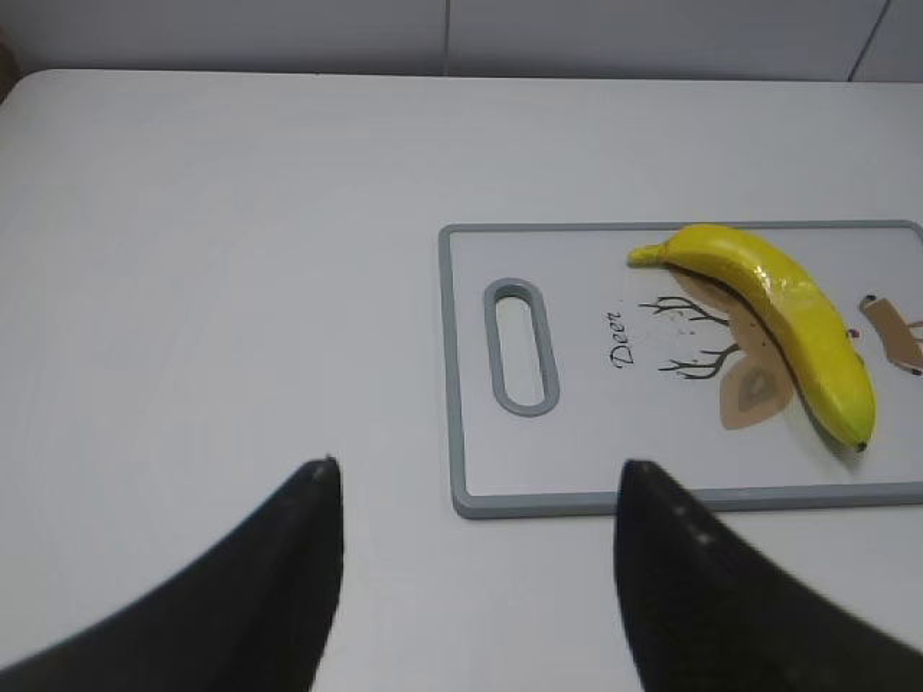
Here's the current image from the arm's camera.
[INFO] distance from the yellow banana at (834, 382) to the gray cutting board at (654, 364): 4 inches.
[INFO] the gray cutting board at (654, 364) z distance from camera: 18 inches.
